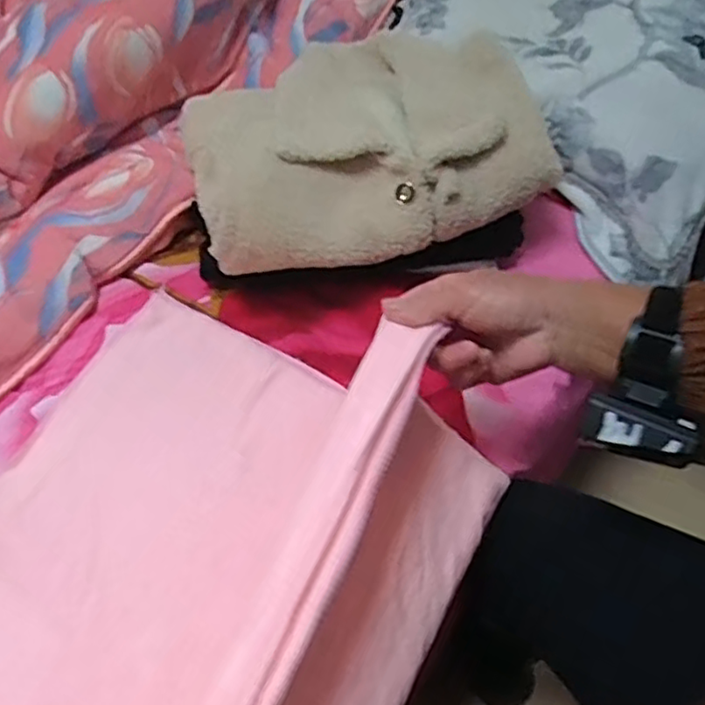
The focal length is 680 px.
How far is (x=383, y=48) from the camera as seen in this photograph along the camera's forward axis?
0.739 m

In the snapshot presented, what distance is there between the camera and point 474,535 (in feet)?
1.824

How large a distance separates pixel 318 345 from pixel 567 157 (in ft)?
1.135

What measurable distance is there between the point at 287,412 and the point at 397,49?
0.413m

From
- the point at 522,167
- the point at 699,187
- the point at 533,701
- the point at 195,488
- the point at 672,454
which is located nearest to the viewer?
the point at 672,454

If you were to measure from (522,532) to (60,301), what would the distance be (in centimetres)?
49.7

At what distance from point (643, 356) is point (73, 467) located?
1.531 ft

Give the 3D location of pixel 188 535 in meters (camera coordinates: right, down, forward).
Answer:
(-0.134, 0.150, 0.551)

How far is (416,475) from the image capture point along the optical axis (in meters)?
0.530

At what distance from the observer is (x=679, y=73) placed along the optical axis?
0.743 metres

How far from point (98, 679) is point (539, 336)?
0.404 metres

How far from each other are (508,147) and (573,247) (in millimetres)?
162

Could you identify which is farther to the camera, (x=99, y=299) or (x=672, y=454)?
(x=99, y=299)

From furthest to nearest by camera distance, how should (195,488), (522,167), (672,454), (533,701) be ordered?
(533,701), (522,167), (195,488), (672,454)

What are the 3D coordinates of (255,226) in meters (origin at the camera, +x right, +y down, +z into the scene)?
(-0.086, -0.112, 0.602)

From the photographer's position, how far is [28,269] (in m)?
0.668

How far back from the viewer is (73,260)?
690 mm

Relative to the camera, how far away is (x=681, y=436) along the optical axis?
0.410 metres

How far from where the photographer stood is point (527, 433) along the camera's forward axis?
0.649 m

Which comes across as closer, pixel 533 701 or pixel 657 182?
pixel 657 182

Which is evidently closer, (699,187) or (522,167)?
(522,167)

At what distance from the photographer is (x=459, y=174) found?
2.058 feet

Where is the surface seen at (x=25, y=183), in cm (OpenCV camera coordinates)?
(-35.6, -18.4, 73.6)
